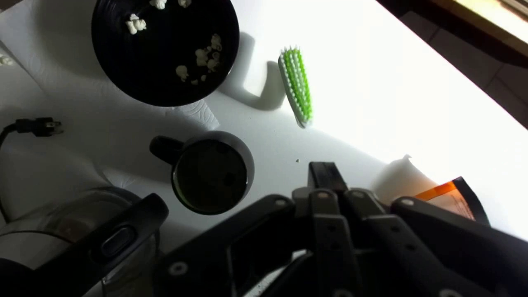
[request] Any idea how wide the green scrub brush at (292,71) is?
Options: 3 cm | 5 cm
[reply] 3 cm
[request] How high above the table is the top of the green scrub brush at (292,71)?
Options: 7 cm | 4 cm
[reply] 4 cm
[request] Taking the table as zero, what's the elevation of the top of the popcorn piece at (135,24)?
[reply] 2 cm
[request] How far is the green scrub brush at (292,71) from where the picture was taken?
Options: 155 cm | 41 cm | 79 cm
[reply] 41 cm
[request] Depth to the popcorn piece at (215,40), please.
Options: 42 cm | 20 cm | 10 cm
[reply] 42 cm
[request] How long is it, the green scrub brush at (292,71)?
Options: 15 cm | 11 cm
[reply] 11 cm
